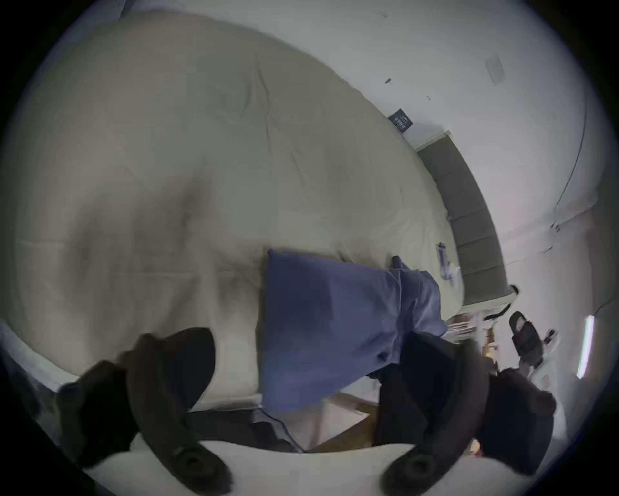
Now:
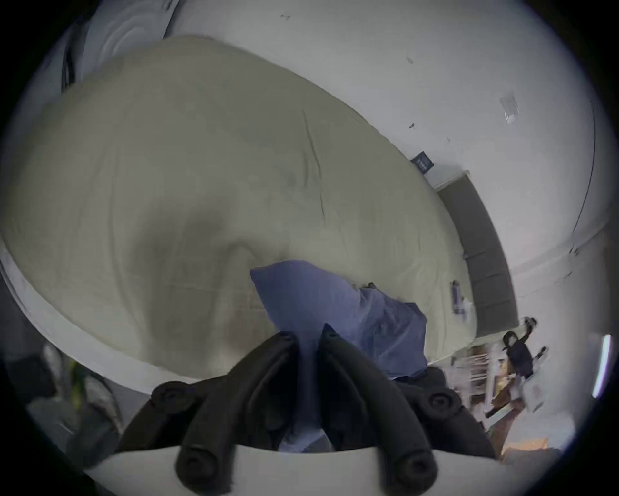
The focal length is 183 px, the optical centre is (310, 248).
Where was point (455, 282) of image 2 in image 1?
[441, 244]
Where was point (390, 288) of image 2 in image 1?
[372, 244]
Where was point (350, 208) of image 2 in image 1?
[311, 140]
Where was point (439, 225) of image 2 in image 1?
[421, 183]
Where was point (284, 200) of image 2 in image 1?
[208, 121]
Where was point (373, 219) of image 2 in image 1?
[344, 157]
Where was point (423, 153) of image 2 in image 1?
[400, 111]
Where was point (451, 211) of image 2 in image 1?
[431, 171]
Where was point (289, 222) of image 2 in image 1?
[211, 147]
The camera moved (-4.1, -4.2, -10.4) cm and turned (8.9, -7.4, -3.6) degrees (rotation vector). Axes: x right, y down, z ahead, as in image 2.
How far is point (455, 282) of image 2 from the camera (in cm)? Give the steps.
Match in image 1: (441, 244)
Lens distortion: too large to triangulate
Estimated depth ≈ 68.6 cm
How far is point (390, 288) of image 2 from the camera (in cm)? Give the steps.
Match in image 1: (372, 244)
Lens distortion: too large to triangulate
Estimated depth ≈ 36.8 cm
